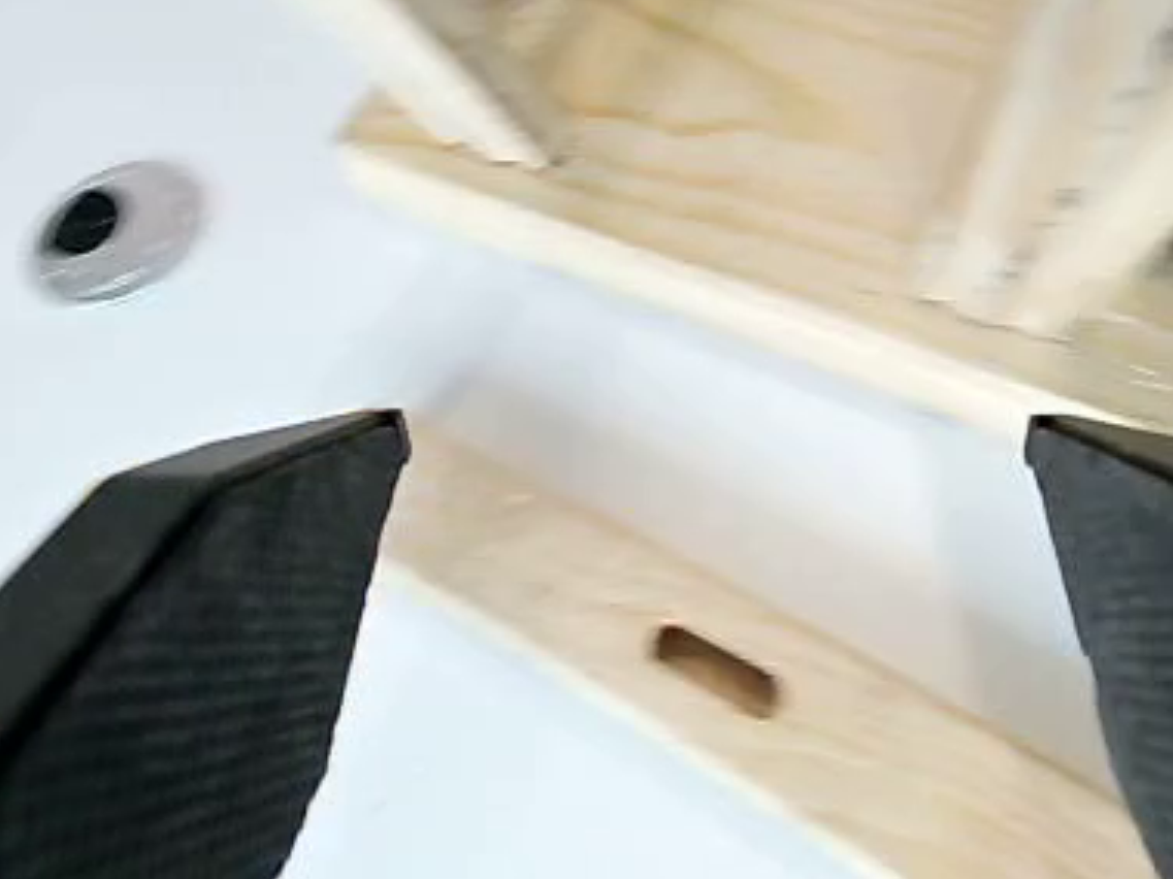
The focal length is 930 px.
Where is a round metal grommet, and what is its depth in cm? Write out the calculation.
Position in the image: (122, 224)
Endpoints: (54, 296), (179, 171)
Apparent span = sqrt((179 - 54)**2 + (296 - 171)**2) = 177 px
Real span ~ 5.0 cm
Distance = focal length * real span / apparent span = 930 * 5.0 / 177 = 26.3 cm
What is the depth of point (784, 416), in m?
0.224
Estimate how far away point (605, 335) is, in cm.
24.1
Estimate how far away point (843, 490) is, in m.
0.214
